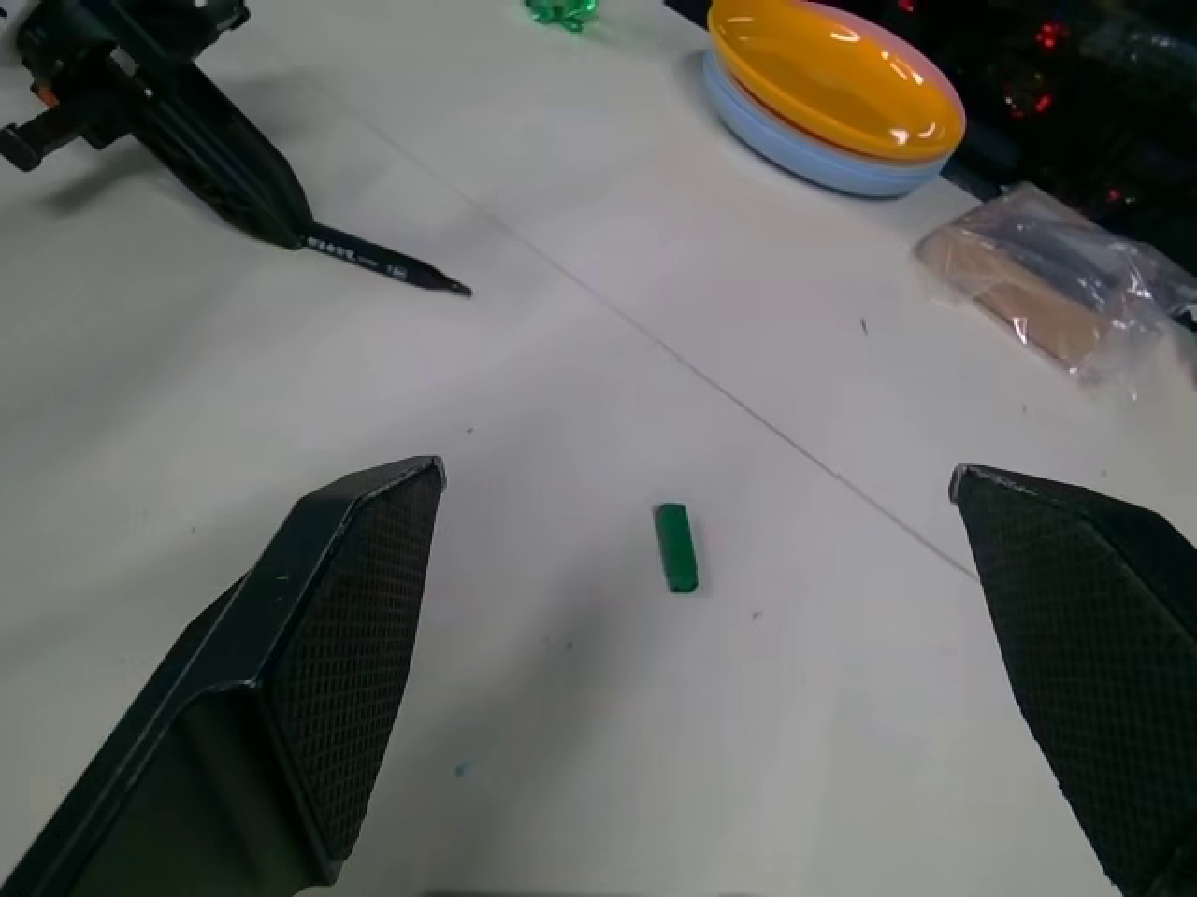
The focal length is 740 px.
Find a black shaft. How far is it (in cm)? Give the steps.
Position in the image: (346, 247)
Opposite edges: (309, 234), (472, 294)
Span in pixels = sqrt((472 - 309)**2 + (294 - 234)**2) = 174 px
True span ~ 7.4 cm
Distance from the camera = focal length * true span / span in pixels = 740 * 7.4 / 174 = 31.5 cm
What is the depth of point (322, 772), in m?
0.066
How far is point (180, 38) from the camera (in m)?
0.270
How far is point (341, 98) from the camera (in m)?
0.420
